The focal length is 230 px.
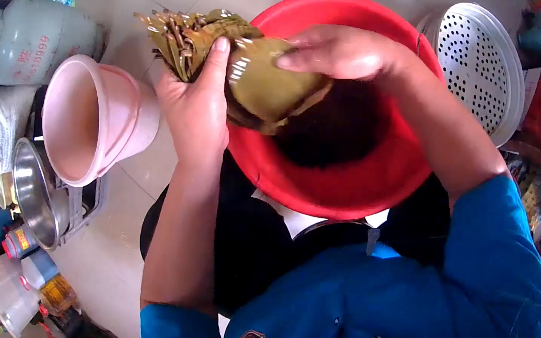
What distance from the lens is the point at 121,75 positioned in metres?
0.506

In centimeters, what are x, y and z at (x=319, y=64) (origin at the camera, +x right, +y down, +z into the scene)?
(4.4, -9.7, 19.6)

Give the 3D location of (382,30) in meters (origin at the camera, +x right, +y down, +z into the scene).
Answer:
(0.183, -0.228, 0.300)

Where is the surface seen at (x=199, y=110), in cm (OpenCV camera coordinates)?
(-5.9, -4.8, 18.2)

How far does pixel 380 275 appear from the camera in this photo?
221 millimetres

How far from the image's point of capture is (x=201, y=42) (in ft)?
0.550

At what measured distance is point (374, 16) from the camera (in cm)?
29.3

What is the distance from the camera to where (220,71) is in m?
0.184

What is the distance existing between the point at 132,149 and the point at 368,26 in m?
0.616

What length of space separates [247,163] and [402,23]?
356 millimetres

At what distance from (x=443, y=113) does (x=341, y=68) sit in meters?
0.122

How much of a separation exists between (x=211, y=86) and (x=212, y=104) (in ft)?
0.048

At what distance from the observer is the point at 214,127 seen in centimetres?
19.5

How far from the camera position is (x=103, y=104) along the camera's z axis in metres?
0.387

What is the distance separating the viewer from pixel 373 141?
0.534 meters

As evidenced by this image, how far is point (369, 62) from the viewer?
7.50 inches
